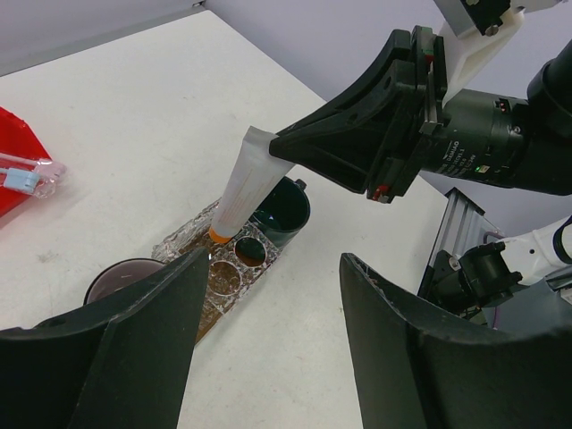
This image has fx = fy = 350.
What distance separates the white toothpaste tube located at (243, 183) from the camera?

306 mm.

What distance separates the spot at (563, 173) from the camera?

214 mm.

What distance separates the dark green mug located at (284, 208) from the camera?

490 mm.

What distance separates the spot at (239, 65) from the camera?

734 mm.

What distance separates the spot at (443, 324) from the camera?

73 mm.

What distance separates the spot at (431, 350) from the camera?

55 mm.

